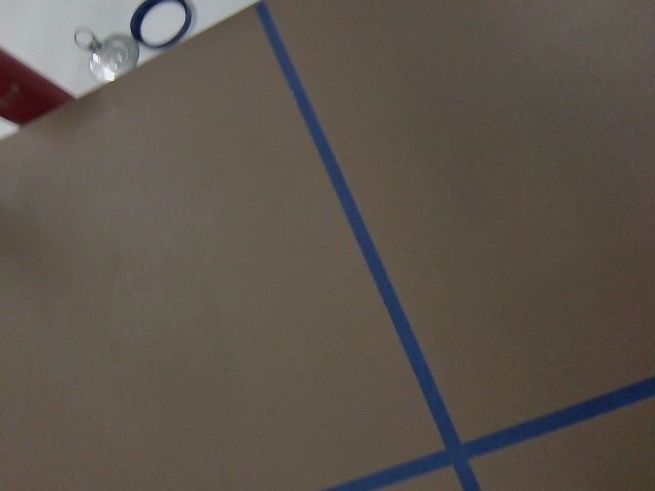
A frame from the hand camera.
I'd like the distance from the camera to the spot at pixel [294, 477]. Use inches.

12.8 in.

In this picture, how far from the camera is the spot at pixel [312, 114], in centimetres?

38.9 cm.

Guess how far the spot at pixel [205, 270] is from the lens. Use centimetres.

38.3 cm.

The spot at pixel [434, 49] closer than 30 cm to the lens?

No.

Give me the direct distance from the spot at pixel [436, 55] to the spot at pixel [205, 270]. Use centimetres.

25.0 cm.

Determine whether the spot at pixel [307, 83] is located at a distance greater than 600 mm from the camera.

No.

